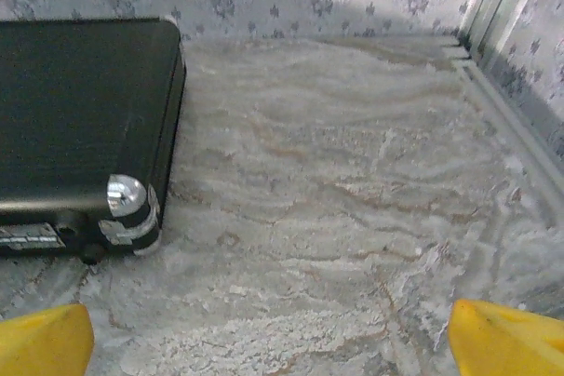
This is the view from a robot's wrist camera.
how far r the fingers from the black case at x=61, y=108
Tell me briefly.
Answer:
Measured from the fingertips, the black case at x=61, y=108 is 20.1 cm away.
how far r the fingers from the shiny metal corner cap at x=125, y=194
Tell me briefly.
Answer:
Measured from the fingertips, the shiny metal corner cap at x=125, y=194 is 12.4 cm away.
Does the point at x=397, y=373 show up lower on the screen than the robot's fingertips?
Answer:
Yes.
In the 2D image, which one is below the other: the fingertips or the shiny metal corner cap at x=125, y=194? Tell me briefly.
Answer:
The fingertips appear below the shiny metal corner cap at x=125, y=194 in the 2D image.
